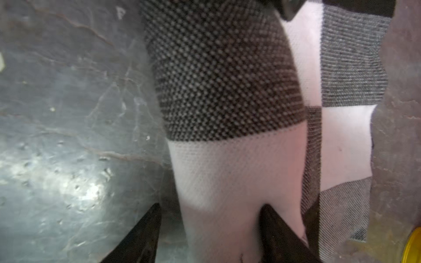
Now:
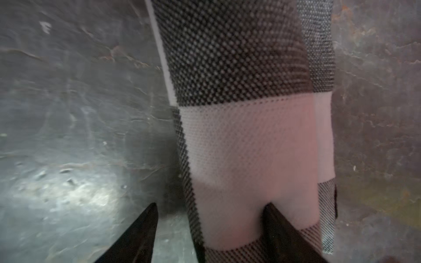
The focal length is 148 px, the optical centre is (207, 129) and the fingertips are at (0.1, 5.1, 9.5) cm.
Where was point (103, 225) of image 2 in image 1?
[127, 223]
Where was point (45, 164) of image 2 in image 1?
[86, 149]
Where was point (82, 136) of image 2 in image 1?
[128, 127]
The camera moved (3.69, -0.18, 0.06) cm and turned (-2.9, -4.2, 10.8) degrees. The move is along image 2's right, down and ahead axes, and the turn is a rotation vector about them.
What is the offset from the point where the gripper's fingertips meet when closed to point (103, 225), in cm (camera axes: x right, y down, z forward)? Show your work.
Same point in image 1: (127, 223)
Lens distortion: small
Corrected for the turn = (127, 223) rotated by (2.9, 4.2, -10.8) degrees = (160, 222)
Parallax in x = 160 - 103 = 57 px
Pixels from centre = 160 - 207 = -47 px
Depth = (focal length × move right - pixels from centre × move ahead) / parallax = (148 × 3.69 - (-47) × 0.06) / 57 = (546.12 - (-2.82)) / 57 = 548.94 / 57 = 9.6 cm
Right of the camera ≈ -6.8 cm
Down from the camera ≈ 5.9 cm
Offset = (right, down, depth) - fingertips = (-6.8, 5.9, 9.6) - (0.1, 5.1, 9.5) = (-6.9, 0.8, 0.1) cm
Would the fingertips close on that exact spot? no
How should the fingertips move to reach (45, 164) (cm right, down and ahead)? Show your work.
Same point in image 1: (86, 149)
Lens distortion: small
Corrected for the turn = (86, 149) rotated by (2.9, 4.2, -10.8) degrees = (109, 161)
Parallax in x = 109 - 45 = 64 px
Pixels from centre = 109 - 207 = -98 px
Depth = (focal length × move right - pixels from centre × move ahead) / parallax = (148 × 3.69 - (-98) × 0.06) / 64 = (546.12 - (-5.88)) / 64 = 552 / 64 = 8.6 cm
Right of the camera = (x - centre x) × depth / focal length = (45 - 207) × 8.6 / 148 = -9.4 cm
Down from the camera = (y - centre y) × depth / focal length = (164 - 129) × 8.6 / 148 = 2.0 cm
Offset = (right, down, depth) - fingertips = (-9.4, 2.0, 8.6) - (0.1, 5.1, 9.5) = (-9.5, -3.1, -0.9) cm
Would the fingertips close on that exact spot? no
